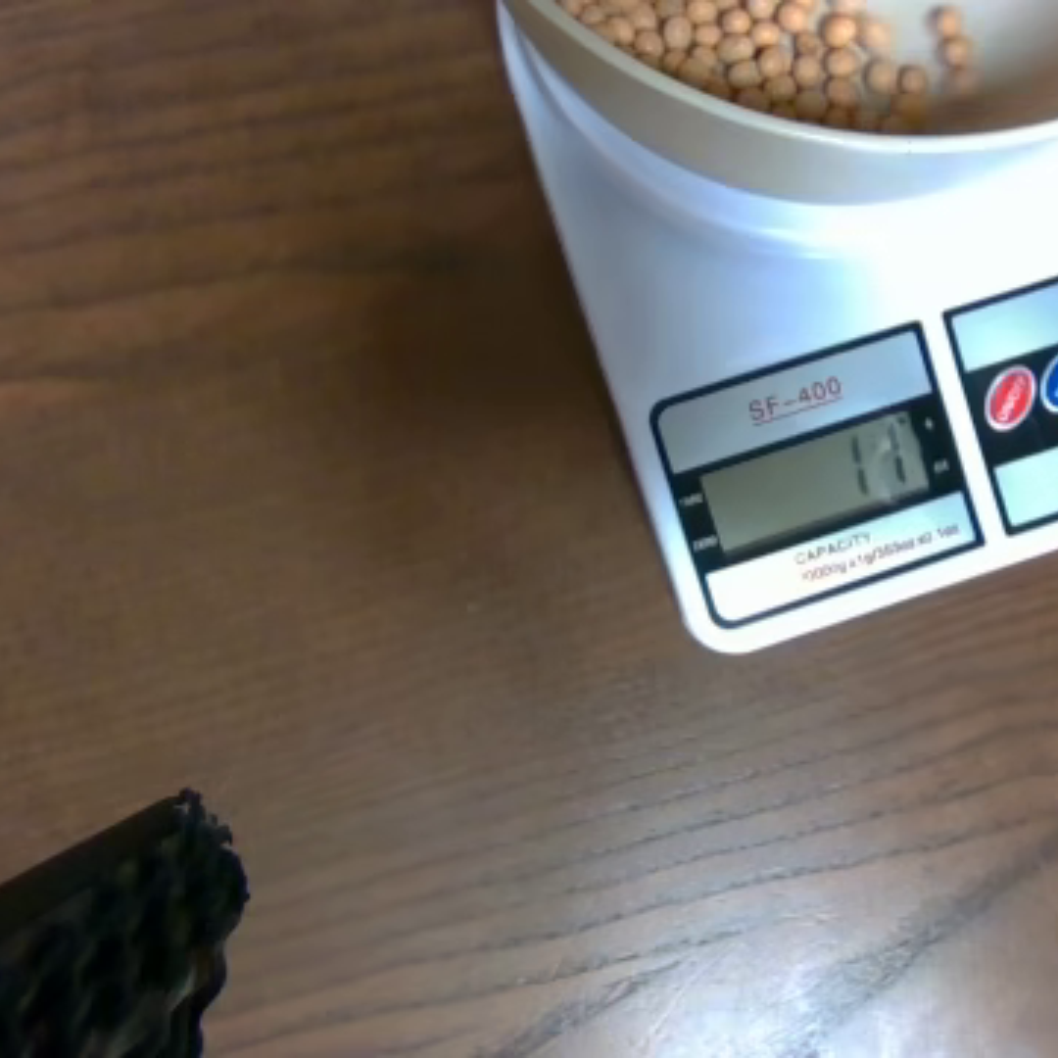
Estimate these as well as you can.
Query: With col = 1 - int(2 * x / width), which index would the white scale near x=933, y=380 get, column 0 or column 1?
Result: column 0
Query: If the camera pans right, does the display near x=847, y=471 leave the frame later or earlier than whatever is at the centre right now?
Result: later
